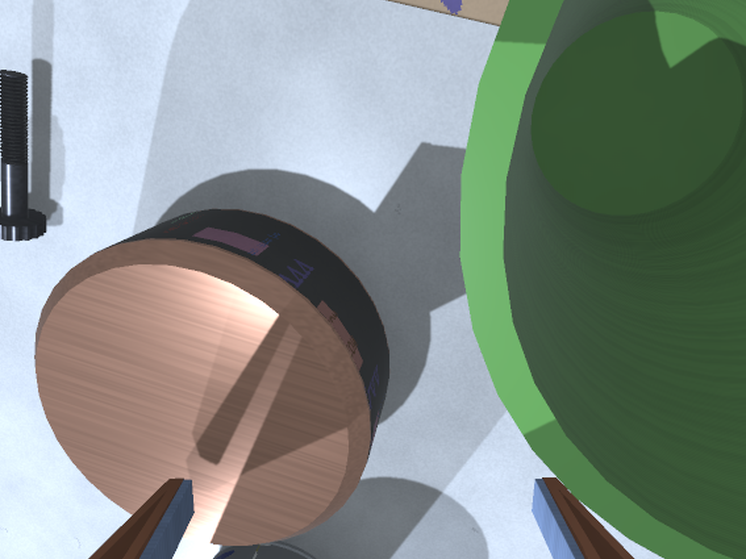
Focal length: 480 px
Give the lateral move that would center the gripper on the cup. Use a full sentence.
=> Compared with the fingertips, the cup sits off to the side by 6.5 cm to the right.
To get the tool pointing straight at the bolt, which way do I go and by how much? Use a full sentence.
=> Relative to where the gripper currently aims, the bolt lies 9.1 cm to the left and 7.5 cm up.
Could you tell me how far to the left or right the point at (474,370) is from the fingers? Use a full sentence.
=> The lateral shift required before the jaws line up with the point at (474,370) is 3.0 cm to the right.
